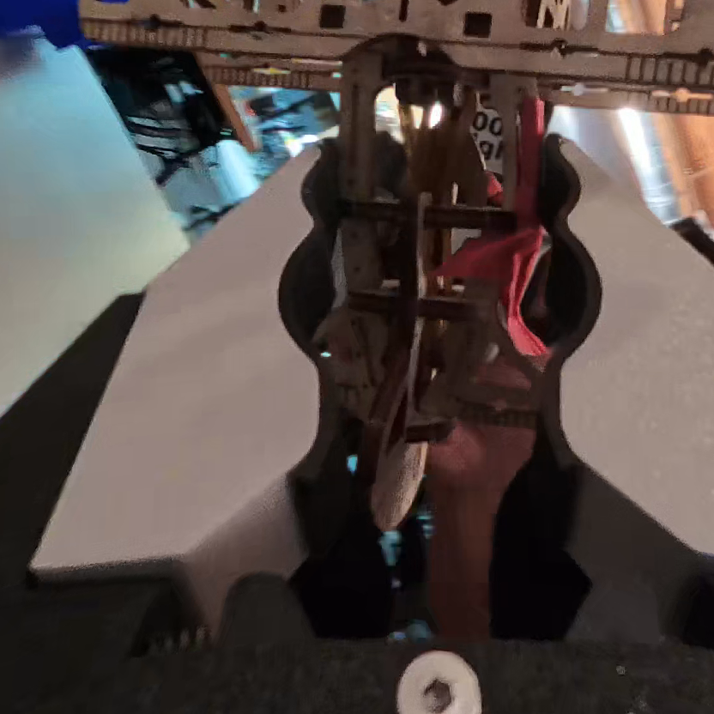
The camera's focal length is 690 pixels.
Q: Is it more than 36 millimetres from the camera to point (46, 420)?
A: yes
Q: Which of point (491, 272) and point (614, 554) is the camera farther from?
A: point (491, 272)
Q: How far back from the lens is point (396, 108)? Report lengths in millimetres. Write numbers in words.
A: one hundred thirty millimetres
